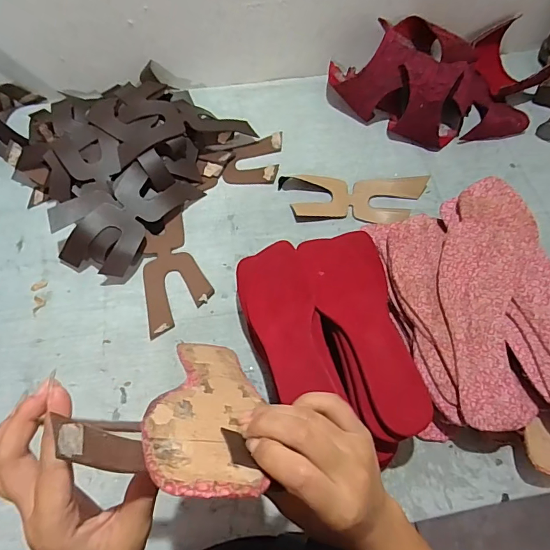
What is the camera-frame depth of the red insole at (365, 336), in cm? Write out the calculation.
Opposite edges: (331, 238), (404, 438)
Actual size across the view ≈ 23.6 cm
Size in pixels = √((404 − 331)² + (438 − 238)²) = 213 px
Focal length ≈ 420 px
Distance = focal length × actual size / size in pixels = 420 × 23.6 / 213 = 46.5 cm
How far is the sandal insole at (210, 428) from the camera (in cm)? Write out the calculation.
Opposite edges: (205, 344), (205, 498)
Actual size across the view ≈ 11.5 cm
Size in pixels = 498 − 344 = 154 px
Distance = focal length × actual size / size in pixels = 420 × 11.5 / 154 = 31.4 cm
